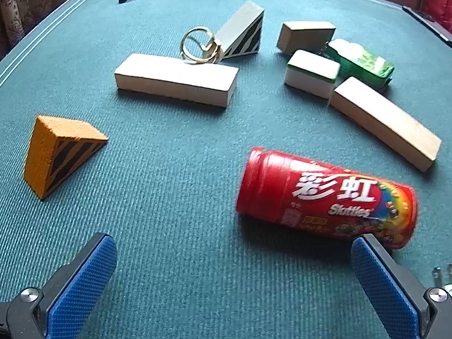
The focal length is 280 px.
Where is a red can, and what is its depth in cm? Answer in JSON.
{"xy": [327, 199], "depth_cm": 11.7}
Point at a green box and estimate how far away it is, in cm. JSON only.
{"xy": [363, 63], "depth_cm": 21.5}
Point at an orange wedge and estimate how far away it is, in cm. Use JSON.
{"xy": [59, 154], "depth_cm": 13.3}
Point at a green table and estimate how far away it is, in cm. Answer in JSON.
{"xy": [187, 321], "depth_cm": 10.3}
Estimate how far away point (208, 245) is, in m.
0.127
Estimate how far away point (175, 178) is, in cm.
15.1
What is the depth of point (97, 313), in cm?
9.9
